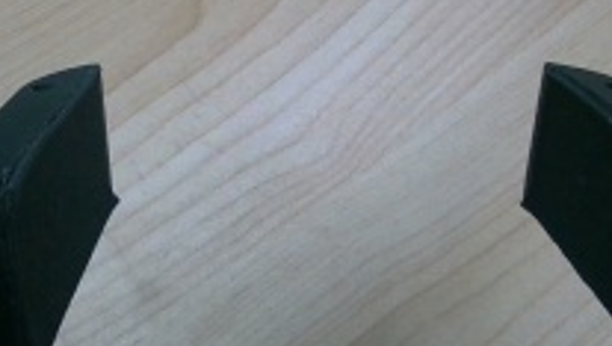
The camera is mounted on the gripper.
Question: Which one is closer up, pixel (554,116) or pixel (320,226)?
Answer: pixel (554,116)

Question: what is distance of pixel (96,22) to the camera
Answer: 200 mm

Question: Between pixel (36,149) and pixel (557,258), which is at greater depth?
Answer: pixel (557,258)

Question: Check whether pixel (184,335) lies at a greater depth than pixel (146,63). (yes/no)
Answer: no

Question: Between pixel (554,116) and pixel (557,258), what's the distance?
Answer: 64 mm

